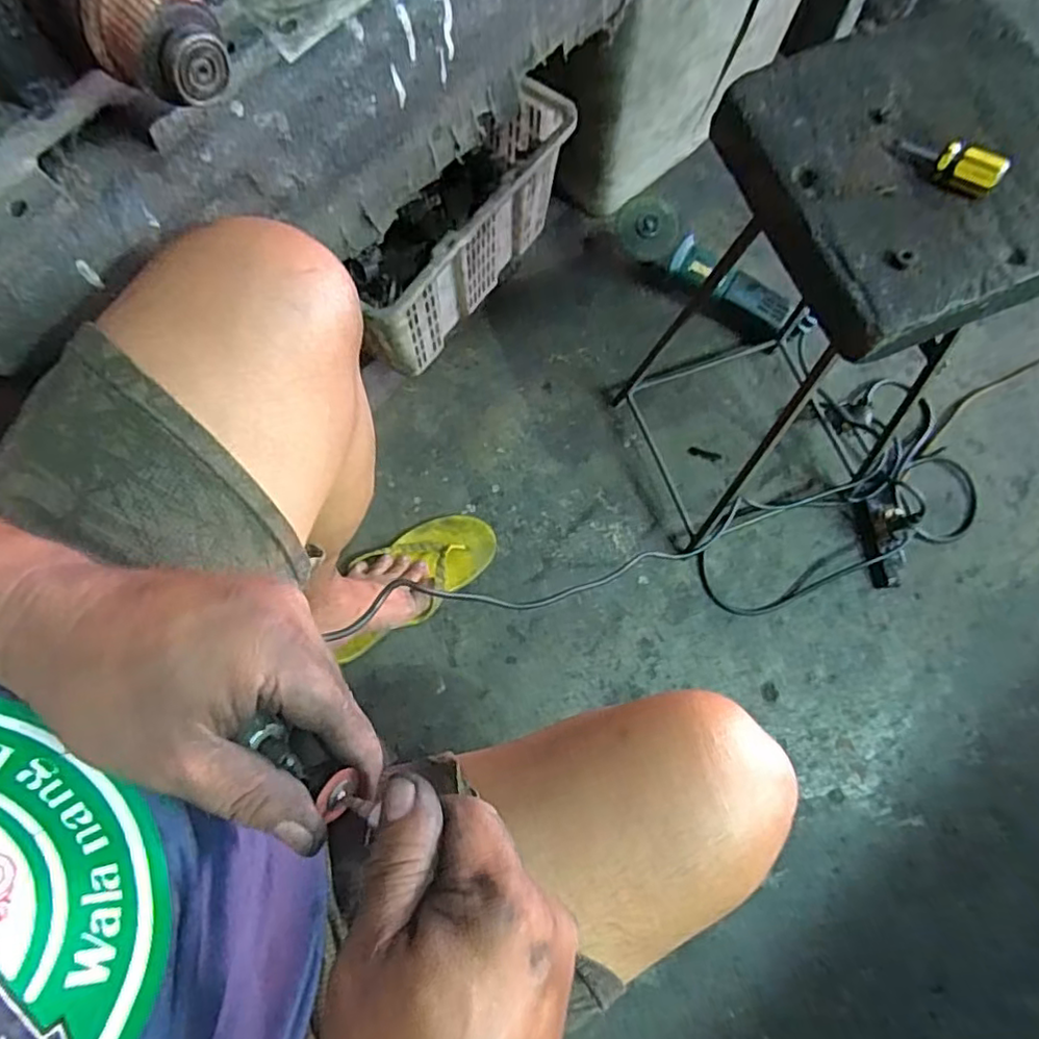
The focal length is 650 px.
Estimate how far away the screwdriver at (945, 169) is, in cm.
47.9
